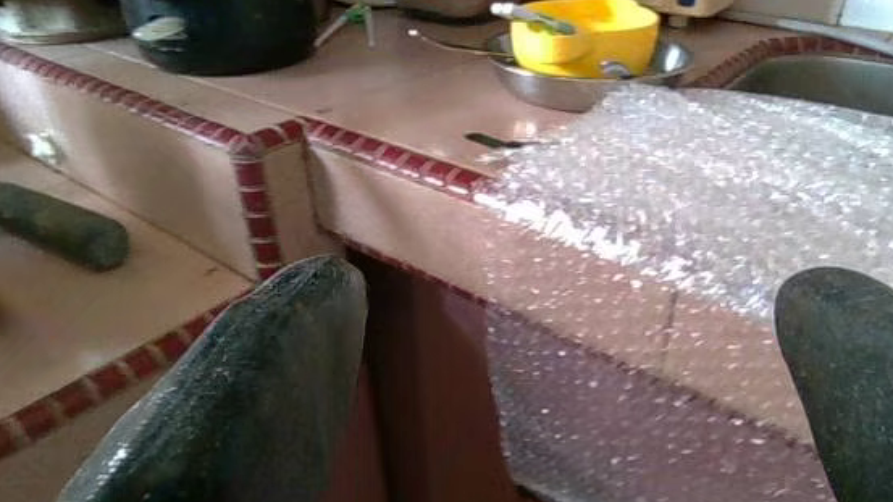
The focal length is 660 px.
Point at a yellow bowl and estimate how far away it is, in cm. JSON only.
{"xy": [630, 31], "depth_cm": 44.4}
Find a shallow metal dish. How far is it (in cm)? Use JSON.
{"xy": [572, 96], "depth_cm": 44.1}
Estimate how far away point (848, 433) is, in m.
0.078
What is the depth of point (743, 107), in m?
0.391
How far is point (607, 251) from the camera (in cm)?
29.9
